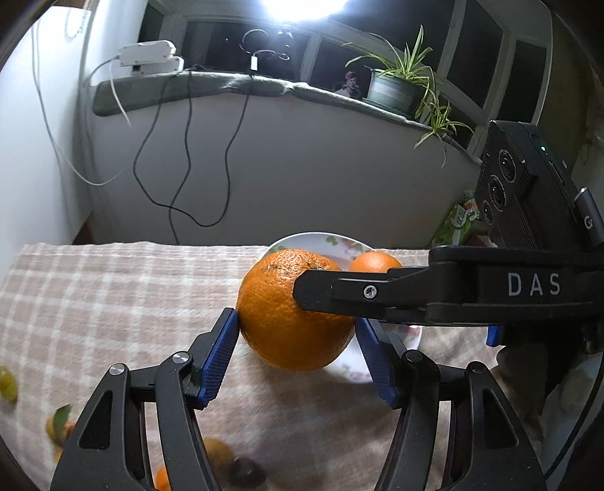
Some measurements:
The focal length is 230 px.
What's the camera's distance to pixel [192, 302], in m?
approx. 0.206 m
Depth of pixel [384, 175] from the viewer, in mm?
approx. 592 mm
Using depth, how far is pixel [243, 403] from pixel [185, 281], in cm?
approx. 13.6 cm
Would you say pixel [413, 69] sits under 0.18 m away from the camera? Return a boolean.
false
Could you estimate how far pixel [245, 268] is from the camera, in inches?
approx. 10.1 in
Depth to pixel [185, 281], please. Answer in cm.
approx. 22.1 cm
